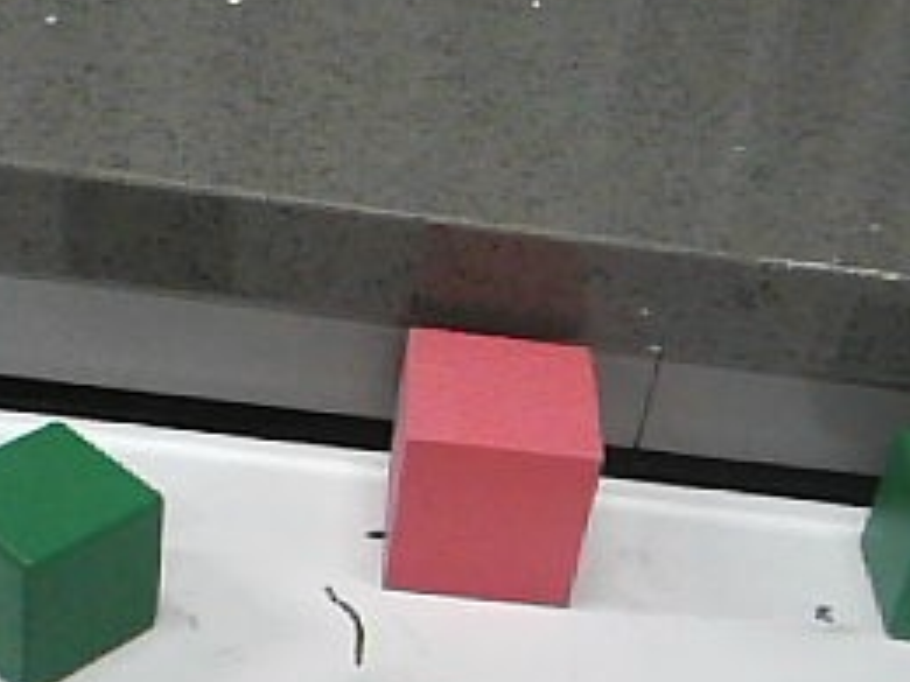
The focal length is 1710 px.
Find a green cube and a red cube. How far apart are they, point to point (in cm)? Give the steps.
Green cube: pixel (40, 526), depth ≈ 46.6 cm
Red cube: pixel (498, 438), depth ≈ 50.6 cm
Offset in the image plane ≈ 12.8 cm
Depth offset = 50.6 − 46.6 = 4.0 cm
Total distance = √(offset in the image plane² + depth offset²) = √(12.8² + 4.0²) = 13.4 cm
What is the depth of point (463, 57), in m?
0.644
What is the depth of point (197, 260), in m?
0.555
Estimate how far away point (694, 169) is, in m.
0.593
